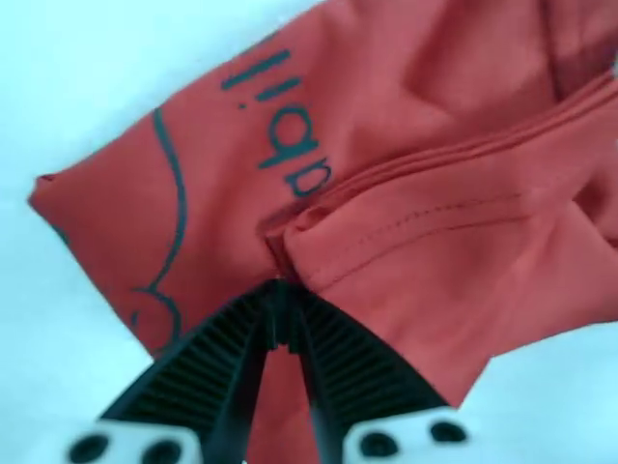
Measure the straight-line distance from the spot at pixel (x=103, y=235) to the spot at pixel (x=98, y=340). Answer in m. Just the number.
0.060

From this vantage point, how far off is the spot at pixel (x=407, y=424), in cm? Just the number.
7.6

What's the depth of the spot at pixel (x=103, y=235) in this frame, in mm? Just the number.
143

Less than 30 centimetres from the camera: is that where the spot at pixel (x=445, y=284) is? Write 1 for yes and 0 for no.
1

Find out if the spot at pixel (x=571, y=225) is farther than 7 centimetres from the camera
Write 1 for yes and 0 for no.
1

